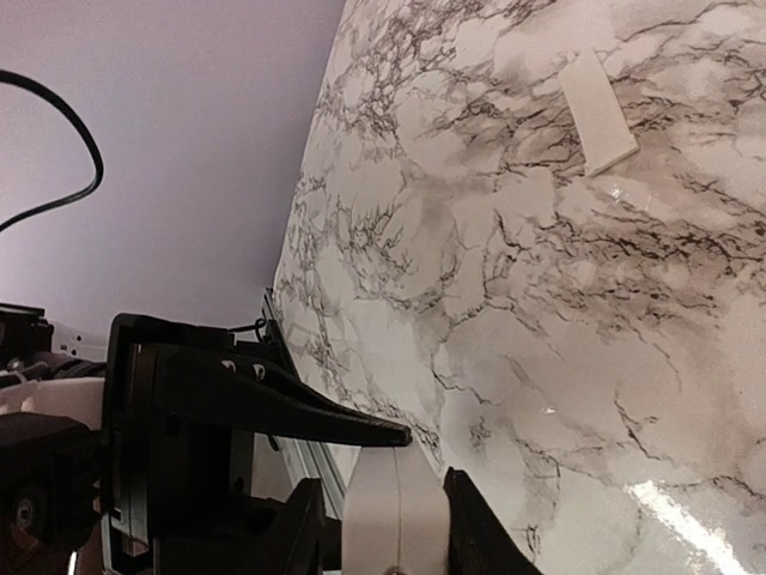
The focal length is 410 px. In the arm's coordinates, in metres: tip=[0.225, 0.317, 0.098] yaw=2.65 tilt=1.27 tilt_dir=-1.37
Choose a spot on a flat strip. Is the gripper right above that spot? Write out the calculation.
Flat strip: at (594, 112)
Going straight down, the gripper lands at: (382, 491)
Offset right in the picture ≈ 0.034 m
Offset up in the picture ≈ 0.137 m
Picture right, in the arm's axes = (cos(yaw), sin(yaw)) = (cos(2.65), sin(2.65)) = (-0.882, 0.472)
Picture up, in the arm's axes = (-sin(yaw), cos(yaw)) = (-0.472, -0.882)
Move = offset right × picture right + offset up × picture up = 0.034 × (-0.882, 0.472) + 0.137 × (-0.472, -0.882) = (-0.095, -0.105) m
Target = tip + move = (0.225, 0.317) + (-0.095, -0.105) = (0.130, 0.212) m
Length of the move = √((-0.095)² + (-0.105)²) = 0.142 m
Lined up (within 0.02 m)? 0.142 ≥ 0.02, so no
